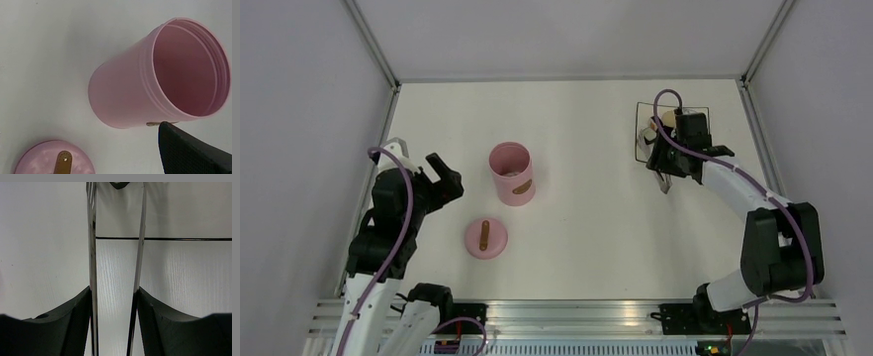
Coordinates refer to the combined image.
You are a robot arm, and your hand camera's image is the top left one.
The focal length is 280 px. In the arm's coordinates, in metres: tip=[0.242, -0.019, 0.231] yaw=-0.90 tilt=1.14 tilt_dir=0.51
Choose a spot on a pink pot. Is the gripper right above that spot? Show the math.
Pink pot: at (165, 76)
Where the gripper would land: (19, 145)
Error right in the image: about 0.191 m
Error up in the image: about 0.096 m
Image right, in the arm's axes = (cos(yaw), sin(yaw)) = (cos(-0.90), sin(-0.90)) = (0.622, -0.783)
Image up, in the arm's axes = (-sin(yaw), cos(yaw)) = (0.783, 0.622)
Move = error right * image right + error up * image up = 0.191 * (0.622, -0.783) + 0.096 * (0.783, 0.622) = (0.194, -0.090) m
Goal = tip + move = (0.242, -0.019) + (0.194, -0.090) = (0.436, -0.109) m
Length of the move = sqrt(0.194^2 + (-0.090)^2) = 0.214 m
Lined up (within 0.02 m)? 0.214 >= 0.02, so no
